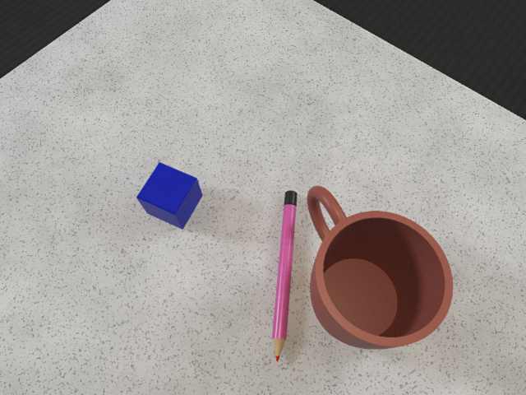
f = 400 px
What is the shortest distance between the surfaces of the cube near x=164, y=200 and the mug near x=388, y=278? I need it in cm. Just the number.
9.1
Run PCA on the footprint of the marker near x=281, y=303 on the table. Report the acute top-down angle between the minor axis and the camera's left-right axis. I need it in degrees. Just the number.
6
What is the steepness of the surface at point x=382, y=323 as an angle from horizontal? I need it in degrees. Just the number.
0
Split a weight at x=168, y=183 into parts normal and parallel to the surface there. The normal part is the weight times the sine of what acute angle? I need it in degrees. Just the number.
90
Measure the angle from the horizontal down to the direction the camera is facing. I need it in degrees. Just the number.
65
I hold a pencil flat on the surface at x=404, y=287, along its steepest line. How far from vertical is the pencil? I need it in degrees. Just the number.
8
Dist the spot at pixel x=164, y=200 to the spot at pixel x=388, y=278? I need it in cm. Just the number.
19.0
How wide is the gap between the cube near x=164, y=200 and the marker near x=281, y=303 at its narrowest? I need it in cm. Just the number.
7.3
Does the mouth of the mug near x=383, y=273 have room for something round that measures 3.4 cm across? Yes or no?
Yes.
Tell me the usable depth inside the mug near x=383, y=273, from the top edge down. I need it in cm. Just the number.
7.6
